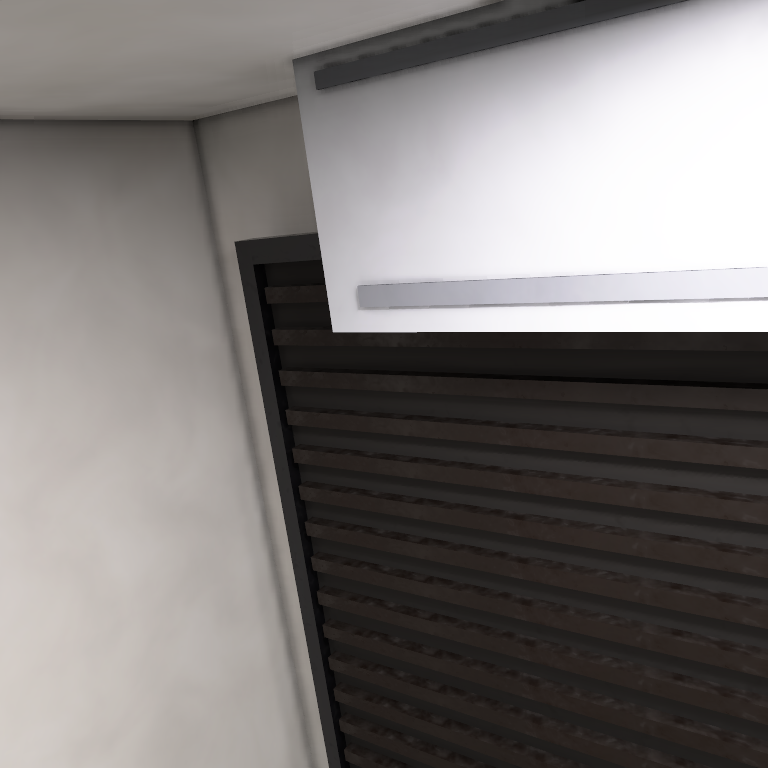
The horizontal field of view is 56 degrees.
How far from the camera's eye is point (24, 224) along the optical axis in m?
1.556

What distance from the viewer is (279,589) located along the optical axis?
7.512ft

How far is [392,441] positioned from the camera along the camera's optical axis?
1.755 m

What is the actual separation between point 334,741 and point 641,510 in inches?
50.05

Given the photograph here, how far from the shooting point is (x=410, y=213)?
4.084ft

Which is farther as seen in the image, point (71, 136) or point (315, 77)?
point (71, 136)

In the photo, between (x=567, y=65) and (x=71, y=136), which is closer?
(x=567, y=65)

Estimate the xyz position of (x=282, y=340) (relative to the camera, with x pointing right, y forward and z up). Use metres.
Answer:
(-0.256, 1.811, 0.110)

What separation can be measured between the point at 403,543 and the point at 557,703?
508mm

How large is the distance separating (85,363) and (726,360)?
137.5 cm

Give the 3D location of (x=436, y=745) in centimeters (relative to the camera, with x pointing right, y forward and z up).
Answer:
(14.5, 197.9, -99.6)

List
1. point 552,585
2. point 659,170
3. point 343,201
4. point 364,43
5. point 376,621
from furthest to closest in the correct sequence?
point 376,621
point 552,585
point 343,201
point 364,43
point 659,170

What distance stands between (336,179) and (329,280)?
19.0 cm

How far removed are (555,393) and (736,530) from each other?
422 mm

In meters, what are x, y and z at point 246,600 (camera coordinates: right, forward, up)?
(-0.415, 2.168, -0.653)

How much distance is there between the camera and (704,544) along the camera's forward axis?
1.382 metres

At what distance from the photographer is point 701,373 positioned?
51.68 inches

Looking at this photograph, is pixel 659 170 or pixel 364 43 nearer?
pixel 659 170

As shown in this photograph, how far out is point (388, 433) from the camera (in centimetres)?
171.0

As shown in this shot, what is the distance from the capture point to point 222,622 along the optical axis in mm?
2089

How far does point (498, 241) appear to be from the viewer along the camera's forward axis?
1.171 m

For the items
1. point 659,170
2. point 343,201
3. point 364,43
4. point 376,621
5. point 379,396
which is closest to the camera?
point 659,170

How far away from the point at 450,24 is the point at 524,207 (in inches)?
11.93
